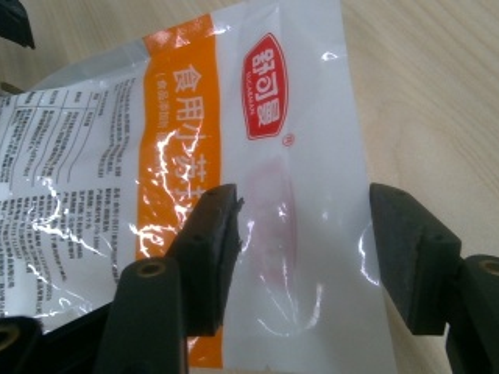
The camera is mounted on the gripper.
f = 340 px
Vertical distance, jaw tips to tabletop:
31 mm
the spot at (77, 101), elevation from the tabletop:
17 mm
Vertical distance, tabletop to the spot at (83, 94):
16 mm
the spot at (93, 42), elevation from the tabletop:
0 mm
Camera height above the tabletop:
139 mm
